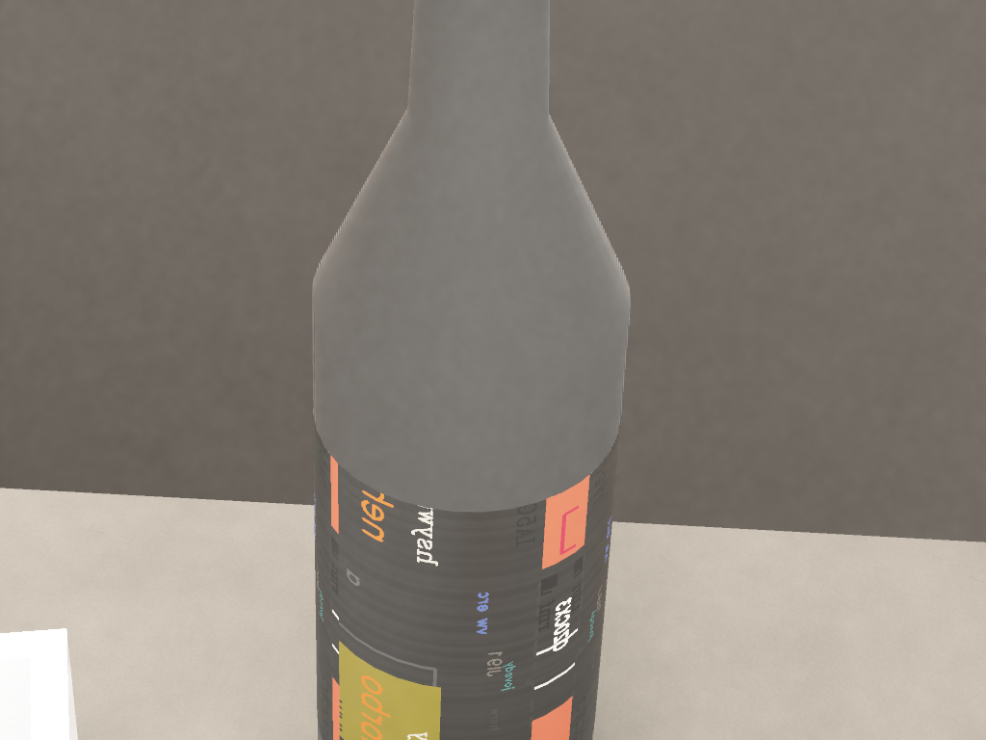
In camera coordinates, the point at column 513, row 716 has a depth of 67.1 cm.
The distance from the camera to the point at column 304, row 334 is 115.3 cm.
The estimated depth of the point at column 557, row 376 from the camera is 60.2 cm.
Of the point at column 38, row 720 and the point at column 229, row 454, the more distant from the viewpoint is the point at column 229, row 454.
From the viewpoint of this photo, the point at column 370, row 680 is 66.9 cm away.
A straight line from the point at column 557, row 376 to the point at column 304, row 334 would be 56.0 cm long.
